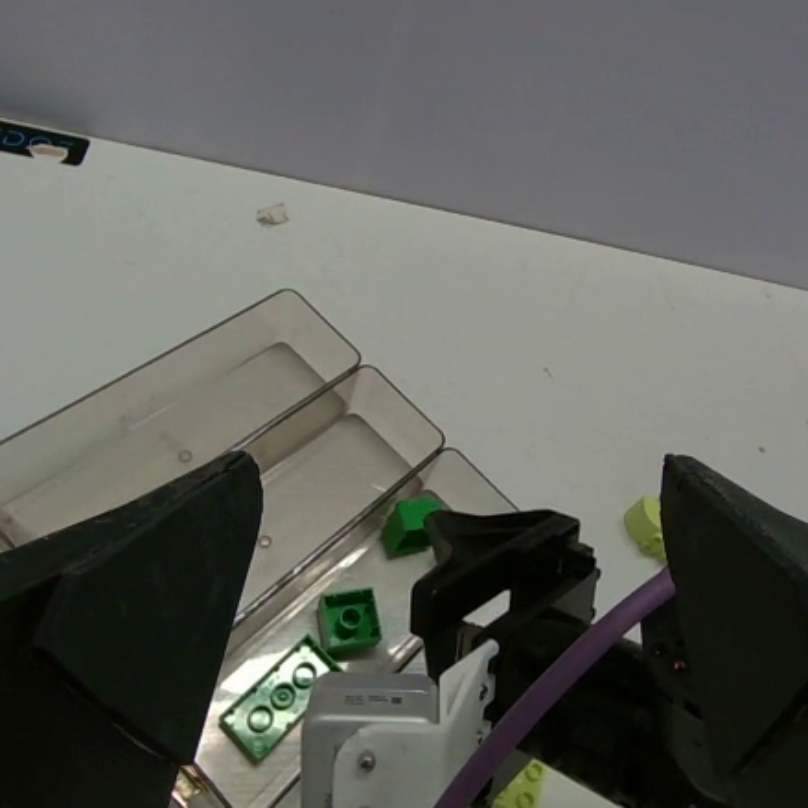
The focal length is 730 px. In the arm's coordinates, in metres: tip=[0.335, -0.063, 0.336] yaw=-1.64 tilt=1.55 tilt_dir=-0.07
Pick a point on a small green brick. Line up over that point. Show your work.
Small green brick: pixel (346, 613)
Spot straight below the gripper: (279, 763)
Error right in the image ≈ 0.024 m
Error up in the image ≈ 0.080 m
Image right, in the arm's axes = (cos(yaw), sin(yaw)) = (cos(-1.64), sin(-1.64)) = (-0.069, -0.998)
Image up, in the arm's axes = (-sin(yaw), cos(yaw)) = (0.998, -0.069)
Move = error right * image right + error up * image up = 0.024 * (-0.069, -0.998) + 0.080 * (0.998, -0.069) = (0.078, -0.029) m
New position = tip + move = (0.335, -0.063) + (0.078, -0.029) = (0.413, -0.092) m
Distance to move = sqrt(0.078^2 + (-0.029)^2) = 0.083 m
Lined up to begin with (within 0.02 m)? 0.083 >= 0.02, so no
